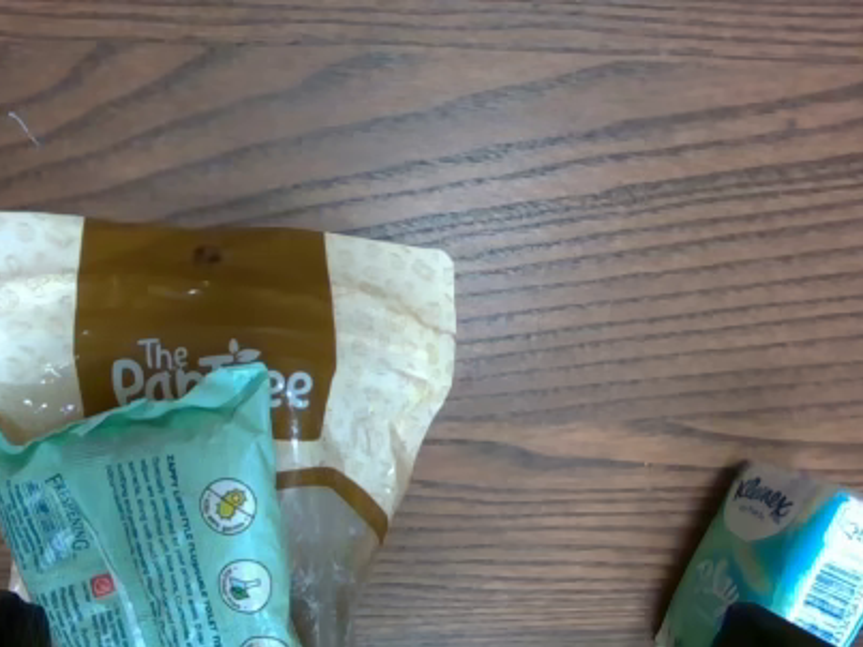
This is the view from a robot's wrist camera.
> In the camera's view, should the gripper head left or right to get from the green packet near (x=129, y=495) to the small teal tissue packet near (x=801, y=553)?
right
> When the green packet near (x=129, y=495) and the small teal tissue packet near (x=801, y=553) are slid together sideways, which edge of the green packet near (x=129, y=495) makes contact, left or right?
right
